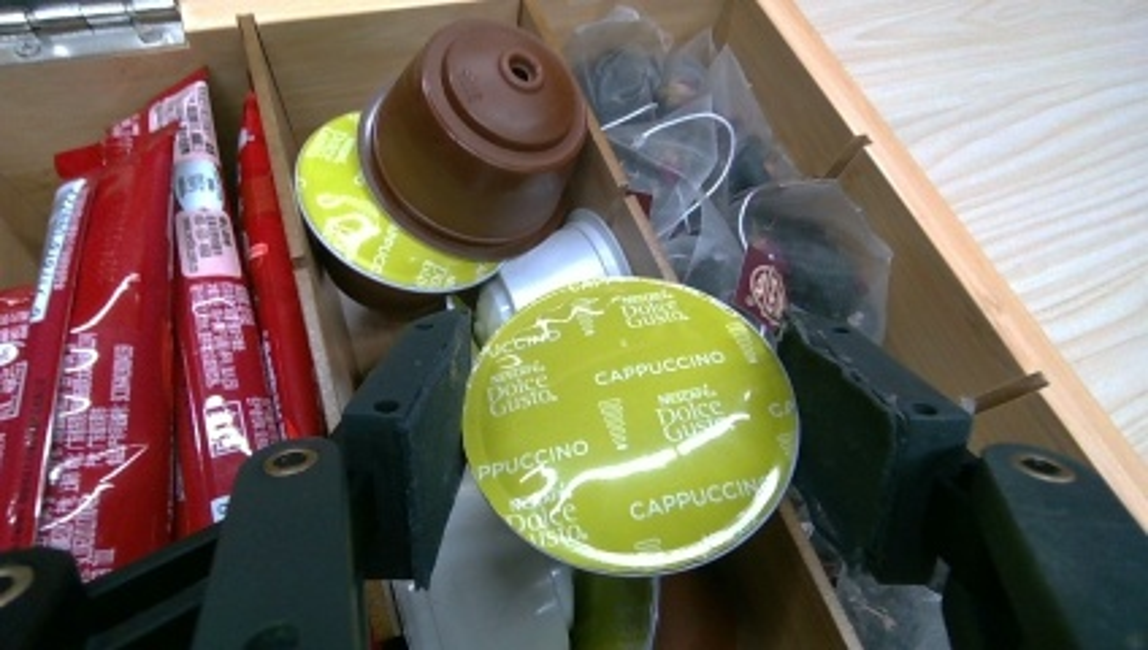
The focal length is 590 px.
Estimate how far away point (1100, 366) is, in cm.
22.7
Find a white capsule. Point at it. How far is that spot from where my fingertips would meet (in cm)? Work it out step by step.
Where the fingertips would meet: at (624, 364), depth ≈ 11.4 cm
White capsule: at (564, 255), depth ≈ 14.3 cm
Forward = object depth - fingertip depth = 14.3 - 11.4 = 2.9 cm
Right of the fingertips ≈ -1.2 cm
Down from the fingertips ≈ -2.4 cm
Straight-line distance = √(forward² + right² + down²) = √(2.9² + (-1.2)² + (-2.4)²) = 4.0 cm
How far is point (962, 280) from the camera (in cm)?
13.7
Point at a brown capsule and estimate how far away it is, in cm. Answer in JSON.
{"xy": [475, 134], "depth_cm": 11.7}
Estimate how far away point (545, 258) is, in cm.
14.4
